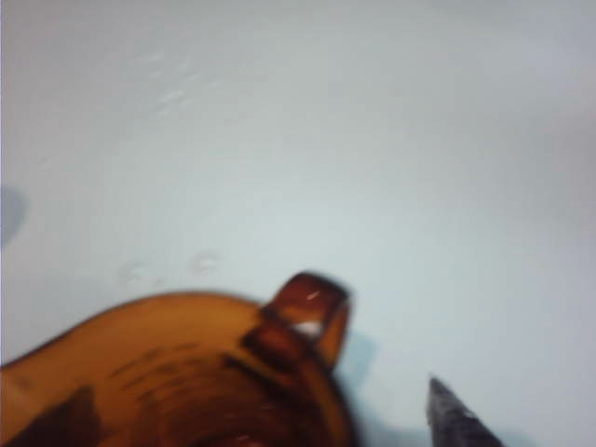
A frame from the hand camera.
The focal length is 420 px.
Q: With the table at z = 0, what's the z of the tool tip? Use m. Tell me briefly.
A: The drop is 0.025m.
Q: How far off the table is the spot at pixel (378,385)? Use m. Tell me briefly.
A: It's 0.000m up.
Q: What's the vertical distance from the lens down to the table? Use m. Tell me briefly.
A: The camera is at 0.122m.
